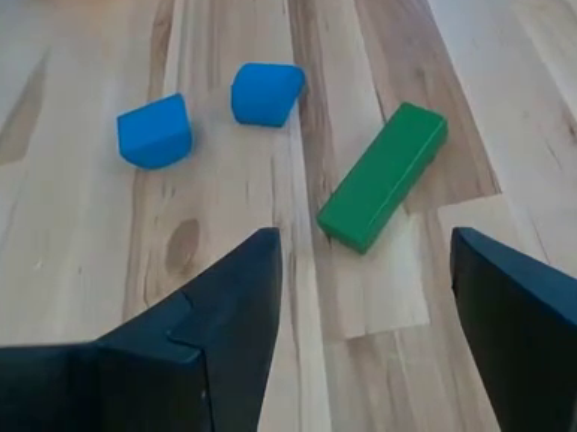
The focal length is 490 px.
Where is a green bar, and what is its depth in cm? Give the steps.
Position in the image: (383, 175)
Opposite edges: (359, 157), (408, 191)
Apparent size = sqrt((408 - 359)^2 + (191 - 157)^2) = 60 px
True size: about 2.7 cm
Depth = focal length * true size / apparent size = 490 * 2.7 / 60 = 22.1 cm
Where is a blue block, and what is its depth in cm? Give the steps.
Position in the image: (154, 132)
Opposite edges: (118, 145), (190, 124)
Apparent size = sqrt((190 - 118)^2 + (145 - 124)^2) = 75 px
True size: about 4.1 cm
Depth = focal length * true size / apparent size = 490 * 4.1 / 75 = 26.8 cm
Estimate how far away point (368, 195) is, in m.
0.22
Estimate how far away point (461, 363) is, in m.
0.18
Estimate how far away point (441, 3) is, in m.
0.29
